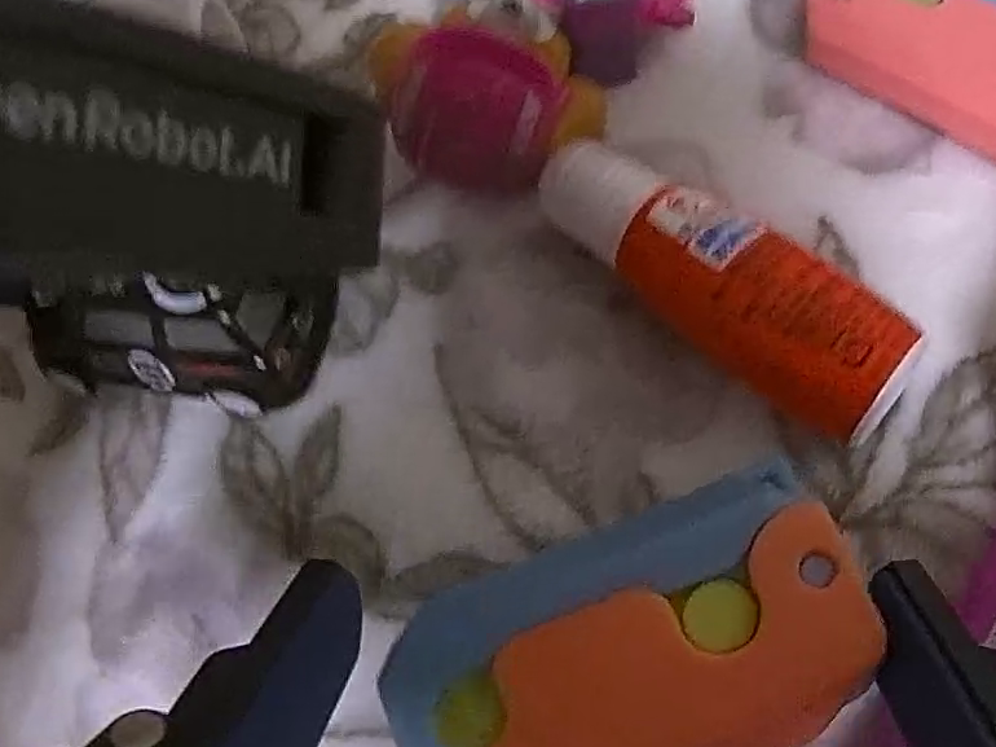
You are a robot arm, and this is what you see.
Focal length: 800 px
How wide is the glue bottle near 758,303 where the fingers would close on it (inches)?
=> I'd say 0.9 in.
